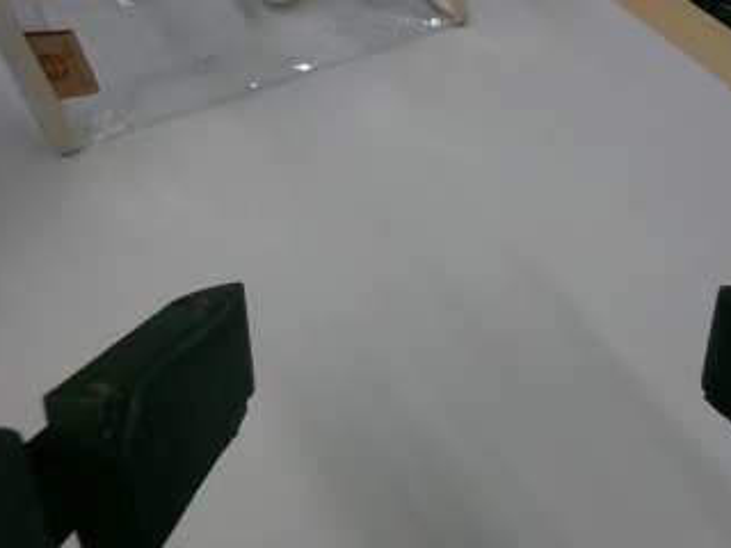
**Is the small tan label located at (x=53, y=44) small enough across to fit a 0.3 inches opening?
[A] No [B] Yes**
A

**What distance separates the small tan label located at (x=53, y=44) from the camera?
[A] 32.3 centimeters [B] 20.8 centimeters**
B

